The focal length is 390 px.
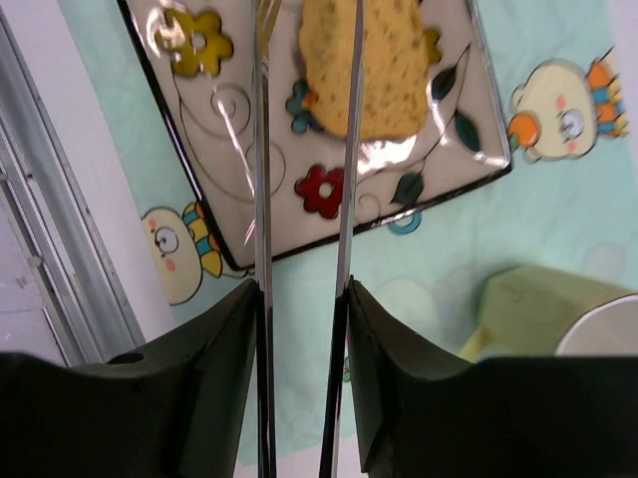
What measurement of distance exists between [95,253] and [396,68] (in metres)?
0.25

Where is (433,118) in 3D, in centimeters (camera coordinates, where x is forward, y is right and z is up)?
(26.6, 7.8, 8.7)

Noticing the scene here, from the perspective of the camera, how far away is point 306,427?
0.32m

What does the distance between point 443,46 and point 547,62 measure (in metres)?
0.08

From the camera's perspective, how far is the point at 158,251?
28.8 centimetres

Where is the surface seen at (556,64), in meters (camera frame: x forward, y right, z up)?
(0.272, 0.167, 0.127)

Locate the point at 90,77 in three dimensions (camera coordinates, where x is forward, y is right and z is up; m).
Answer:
(0.266, -0.158, 0.116)

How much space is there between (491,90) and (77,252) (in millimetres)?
316

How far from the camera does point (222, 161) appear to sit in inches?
10.41

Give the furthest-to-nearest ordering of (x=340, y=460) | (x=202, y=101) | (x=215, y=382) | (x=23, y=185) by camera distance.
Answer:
(x=340, y=460) > (x=23, y=185) > (x=202, y=101) > (x=215, y=382)

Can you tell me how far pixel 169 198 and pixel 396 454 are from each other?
25.6 cm

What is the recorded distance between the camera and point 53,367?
0.04m

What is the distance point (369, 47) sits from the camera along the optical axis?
0.777ft

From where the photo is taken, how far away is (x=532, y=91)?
0.27 m

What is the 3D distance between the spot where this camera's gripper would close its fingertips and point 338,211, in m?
0.13

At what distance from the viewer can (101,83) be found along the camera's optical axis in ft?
0.87

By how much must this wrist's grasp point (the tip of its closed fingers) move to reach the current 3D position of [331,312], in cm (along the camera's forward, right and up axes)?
(14.9, 1.6, -3.5)

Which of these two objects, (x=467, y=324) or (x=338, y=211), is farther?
(x=467, y=324)

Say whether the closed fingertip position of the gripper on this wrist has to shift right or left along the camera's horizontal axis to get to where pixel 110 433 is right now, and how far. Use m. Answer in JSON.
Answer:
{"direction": "left", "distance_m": 0.020}

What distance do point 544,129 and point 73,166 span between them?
0.34m

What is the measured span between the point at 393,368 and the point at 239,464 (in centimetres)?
30.5

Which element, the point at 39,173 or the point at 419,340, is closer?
the point at 419,340

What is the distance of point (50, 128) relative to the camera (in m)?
0.27

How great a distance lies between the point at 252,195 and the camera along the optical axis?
10.64 inches

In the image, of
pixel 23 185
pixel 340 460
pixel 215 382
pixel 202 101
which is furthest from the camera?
pixel 340 460

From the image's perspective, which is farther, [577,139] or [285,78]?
[577,139]

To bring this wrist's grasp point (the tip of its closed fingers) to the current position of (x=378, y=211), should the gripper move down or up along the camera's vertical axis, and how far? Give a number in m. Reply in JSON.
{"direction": "up", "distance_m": 0.039}
